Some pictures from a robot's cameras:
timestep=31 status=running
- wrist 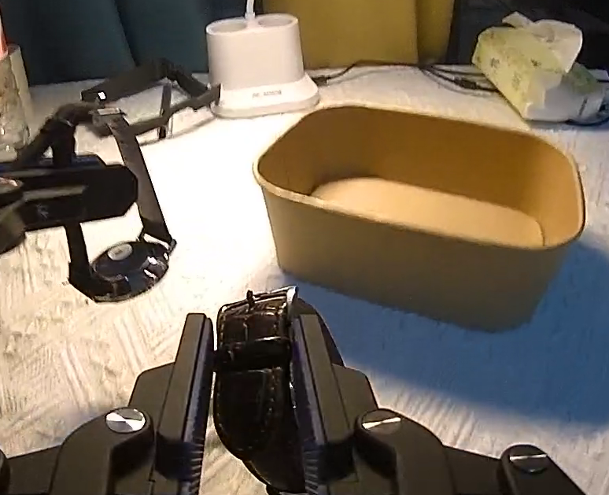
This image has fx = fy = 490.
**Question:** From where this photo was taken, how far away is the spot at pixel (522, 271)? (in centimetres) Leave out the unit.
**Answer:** 18.9

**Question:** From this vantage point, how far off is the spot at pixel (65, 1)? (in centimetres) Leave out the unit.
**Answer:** 45.2

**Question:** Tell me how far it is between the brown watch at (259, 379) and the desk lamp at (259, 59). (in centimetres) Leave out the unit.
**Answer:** 38.1

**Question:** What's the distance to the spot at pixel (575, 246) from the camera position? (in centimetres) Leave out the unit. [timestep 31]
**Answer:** 26.1

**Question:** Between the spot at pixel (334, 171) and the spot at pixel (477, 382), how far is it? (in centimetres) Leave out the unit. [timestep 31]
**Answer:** 17.0

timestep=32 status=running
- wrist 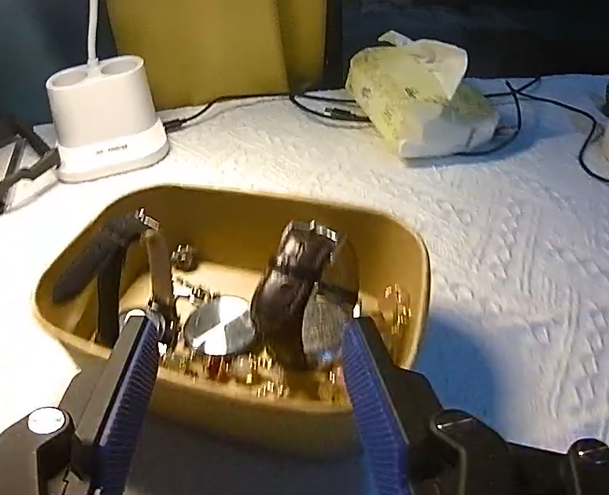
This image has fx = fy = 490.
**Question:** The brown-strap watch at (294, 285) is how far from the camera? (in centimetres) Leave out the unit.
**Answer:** 17.9

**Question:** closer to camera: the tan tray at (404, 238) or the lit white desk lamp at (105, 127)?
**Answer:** tan tray

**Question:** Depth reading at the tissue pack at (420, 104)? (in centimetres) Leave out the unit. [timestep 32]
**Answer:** 33.7

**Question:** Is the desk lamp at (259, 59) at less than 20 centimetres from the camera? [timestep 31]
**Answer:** no

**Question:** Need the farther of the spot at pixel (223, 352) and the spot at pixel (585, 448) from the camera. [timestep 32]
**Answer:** spot at pixel (223, 352)

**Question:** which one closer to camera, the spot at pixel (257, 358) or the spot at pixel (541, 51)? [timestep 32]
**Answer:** spot at pixel (257, 358)

